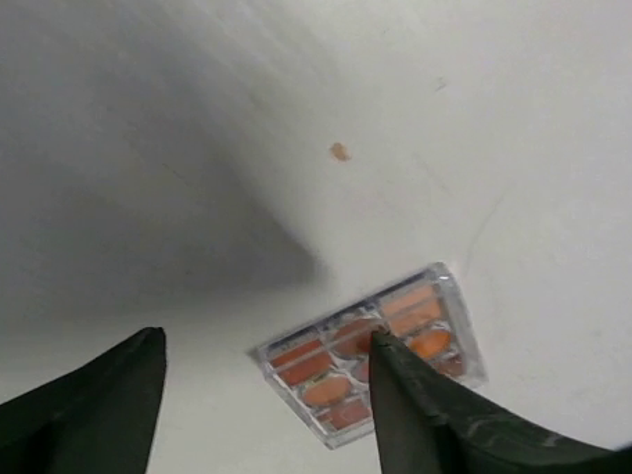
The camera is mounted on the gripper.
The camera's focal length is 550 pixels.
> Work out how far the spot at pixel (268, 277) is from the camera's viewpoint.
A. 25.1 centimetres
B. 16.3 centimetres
B
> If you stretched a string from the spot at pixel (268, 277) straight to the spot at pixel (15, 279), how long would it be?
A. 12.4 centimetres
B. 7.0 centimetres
B
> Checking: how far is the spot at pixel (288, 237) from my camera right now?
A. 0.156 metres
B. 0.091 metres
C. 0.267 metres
A
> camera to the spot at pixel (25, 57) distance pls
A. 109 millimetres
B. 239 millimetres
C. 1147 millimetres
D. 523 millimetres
A
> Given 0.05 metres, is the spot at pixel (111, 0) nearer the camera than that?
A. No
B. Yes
A
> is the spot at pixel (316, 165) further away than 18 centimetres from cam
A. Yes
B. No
B
